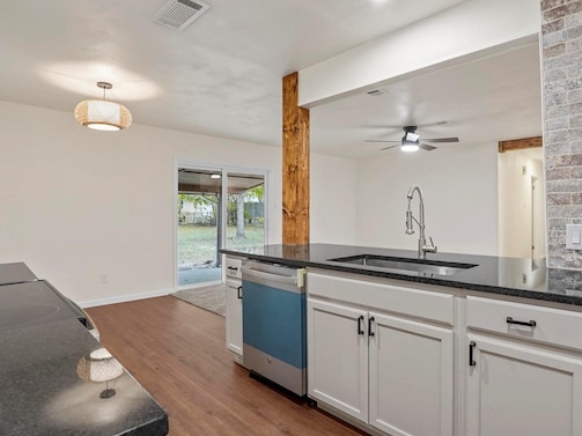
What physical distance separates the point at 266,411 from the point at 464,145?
223 inches

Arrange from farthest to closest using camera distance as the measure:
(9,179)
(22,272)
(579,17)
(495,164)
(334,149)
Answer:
(334,149)
(495,164)
(9,179)
(22,272)
(579,17)

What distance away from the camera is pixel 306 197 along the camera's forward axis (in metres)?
3.28

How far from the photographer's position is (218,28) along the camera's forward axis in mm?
2547

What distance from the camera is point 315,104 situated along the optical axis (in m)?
3.22

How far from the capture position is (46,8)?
93.6 inches

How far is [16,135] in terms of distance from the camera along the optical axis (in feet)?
14.4

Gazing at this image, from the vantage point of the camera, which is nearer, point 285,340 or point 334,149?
point 285,340

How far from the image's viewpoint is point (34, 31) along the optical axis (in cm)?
267

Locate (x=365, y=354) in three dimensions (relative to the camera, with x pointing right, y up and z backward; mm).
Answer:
(392, -714, -1913)

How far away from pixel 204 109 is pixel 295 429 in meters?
3.60

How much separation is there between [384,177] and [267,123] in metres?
3.58

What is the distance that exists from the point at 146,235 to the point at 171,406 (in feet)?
11.0

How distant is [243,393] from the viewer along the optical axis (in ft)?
8.22

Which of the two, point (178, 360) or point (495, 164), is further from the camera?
point (495, 164)

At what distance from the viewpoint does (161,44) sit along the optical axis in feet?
9.24

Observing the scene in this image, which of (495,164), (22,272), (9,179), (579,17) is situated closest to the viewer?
(579,17)

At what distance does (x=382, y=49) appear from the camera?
8.51 feet

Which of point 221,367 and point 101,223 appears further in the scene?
point 101,223

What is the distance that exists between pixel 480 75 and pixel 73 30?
3247mm

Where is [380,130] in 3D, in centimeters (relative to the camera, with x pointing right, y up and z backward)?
(134, 131, -539)

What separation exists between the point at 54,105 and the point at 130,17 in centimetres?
259

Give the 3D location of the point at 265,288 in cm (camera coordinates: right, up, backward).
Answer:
(-16, -47, -250)
